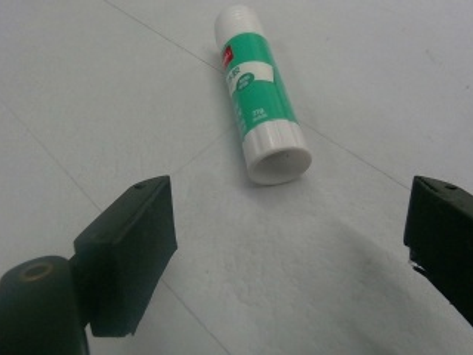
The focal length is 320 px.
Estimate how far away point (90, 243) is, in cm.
6.2
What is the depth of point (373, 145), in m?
0.148
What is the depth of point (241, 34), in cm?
15.4
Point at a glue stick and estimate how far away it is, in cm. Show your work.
Pixel: (259, 96)
Edge pixels: (230, 101), (285, 88)
Size in pixels = sqrt((285 - 230)^2 + (101 - 88)^2) = 57 px
Physical size: about 2.4 cm
Distance = focal length * physical size / size in pixels = 320 * 2.4 / 57 = 13.5 cm
